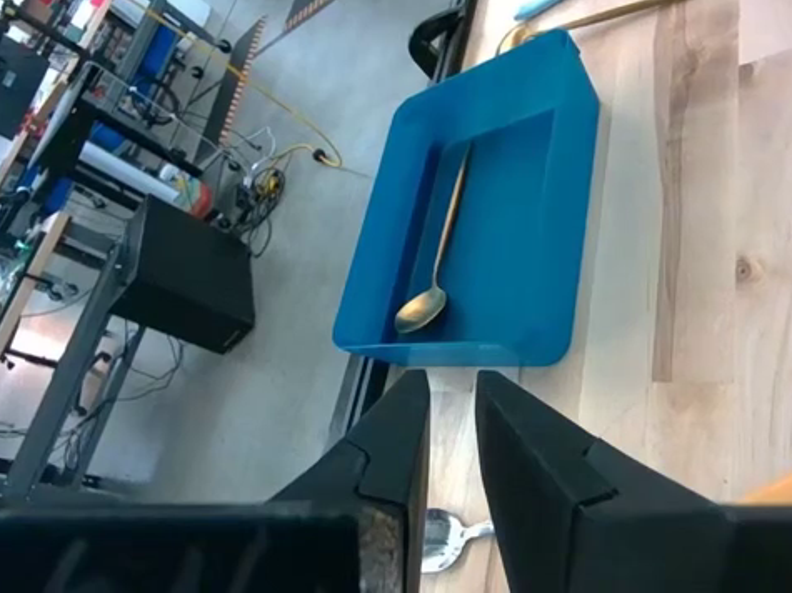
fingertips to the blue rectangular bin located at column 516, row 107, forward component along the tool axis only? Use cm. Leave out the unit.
41.3

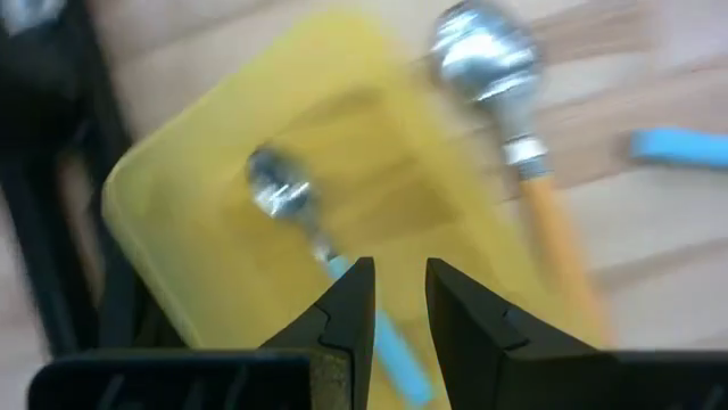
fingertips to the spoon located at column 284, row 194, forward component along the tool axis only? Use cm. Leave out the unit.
8.7

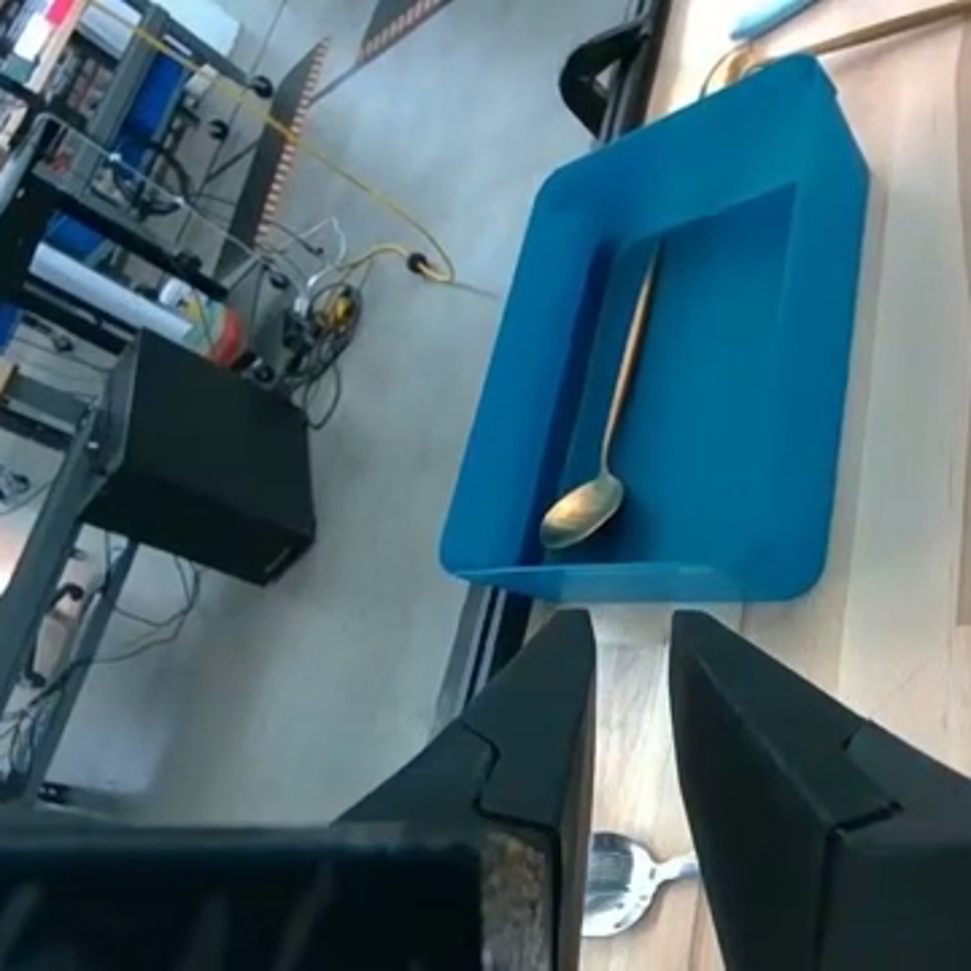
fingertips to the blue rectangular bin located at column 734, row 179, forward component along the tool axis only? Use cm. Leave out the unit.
41.2

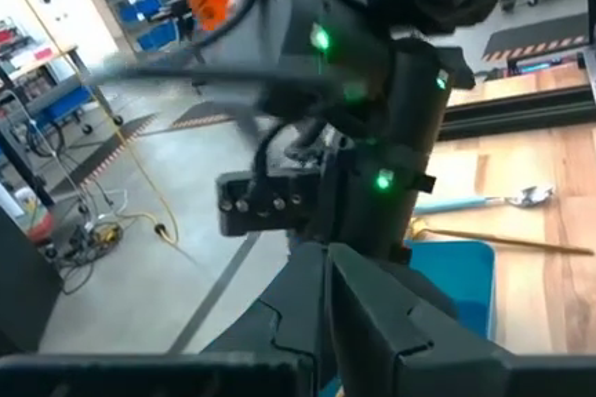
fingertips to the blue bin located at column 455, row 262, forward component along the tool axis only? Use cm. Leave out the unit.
25.1

